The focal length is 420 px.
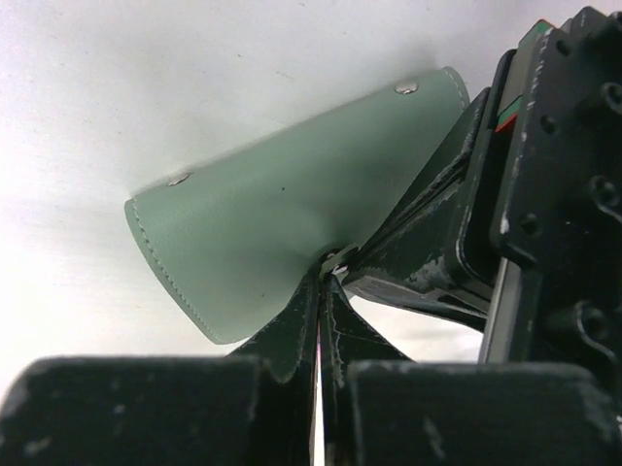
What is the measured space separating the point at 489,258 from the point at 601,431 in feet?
0.135

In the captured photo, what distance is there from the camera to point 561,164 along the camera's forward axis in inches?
2.50

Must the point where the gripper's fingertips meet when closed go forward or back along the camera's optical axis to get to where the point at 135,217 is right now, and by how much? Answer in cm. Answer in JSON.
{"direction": "back", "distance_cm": 2.8}

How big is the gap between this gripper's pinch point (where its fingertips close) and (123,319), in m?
0.072

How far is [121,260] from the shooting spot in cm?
13.5

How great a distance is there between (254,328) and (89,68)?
10.0 centimetres

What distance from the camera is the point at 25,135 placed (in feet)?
0.324

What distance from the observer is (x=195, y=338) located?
17.9cm

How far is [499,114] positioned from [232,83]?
6.5 centimetres

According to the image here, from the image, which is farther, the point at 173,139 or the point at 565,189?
the point at 173,139

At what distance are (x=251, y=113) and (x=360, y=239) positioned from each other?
0.061 m

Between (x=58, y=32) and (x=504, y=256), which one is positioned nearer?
(x=504, y=256)

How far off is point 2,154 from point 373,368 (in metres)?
0.106

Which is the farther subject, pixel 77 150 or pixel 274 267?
pixel 274 267

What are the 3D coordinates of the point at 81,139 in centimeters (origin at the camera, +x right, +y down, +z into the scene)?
(-5.6, -2.3, 10.4)

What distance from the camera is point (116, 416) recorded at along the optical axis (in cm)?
3.1

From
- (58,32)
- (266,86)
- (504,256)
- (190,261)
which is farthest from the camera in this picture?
(190,261)

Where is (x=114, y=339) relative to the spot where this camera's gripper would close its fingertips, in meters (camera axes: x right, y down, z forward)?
(-0.077, 0.023, 0.011)

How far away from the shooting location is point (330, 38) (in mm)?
109

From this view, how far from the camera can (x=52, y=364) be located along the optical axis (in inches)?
1.34

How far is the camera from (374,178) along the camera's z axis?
0.138 meters

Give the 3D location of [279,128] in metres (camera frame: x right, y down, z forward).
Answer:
(-0.009, -0.030, 0.122)

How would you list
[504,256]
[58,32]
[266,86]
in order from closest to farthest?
[504,256] < [58,32] < [266,86]

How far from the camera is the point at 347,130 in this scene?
0.413 feet

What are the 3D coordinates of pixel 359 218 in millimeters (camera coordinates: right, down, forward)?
(17, -5, 146)

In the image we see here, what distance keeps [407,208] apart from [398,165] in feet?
0.103

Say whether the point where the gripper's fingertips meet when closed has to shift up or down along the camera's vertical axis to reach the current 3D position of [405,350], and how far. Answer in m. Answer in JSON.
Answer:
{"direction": "down", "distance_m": 0.062}
